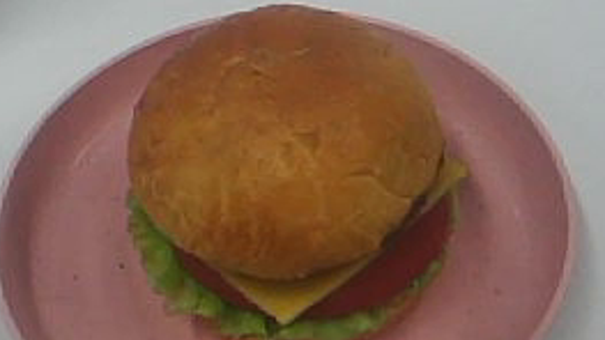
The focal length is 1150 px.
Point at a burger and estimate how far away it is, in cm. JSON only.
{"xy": [293, 178], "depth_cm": 33.1}
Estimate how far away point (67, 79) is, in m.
0.515
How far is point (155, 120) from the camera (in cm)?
36.3
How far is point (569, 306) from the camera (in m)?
0.412
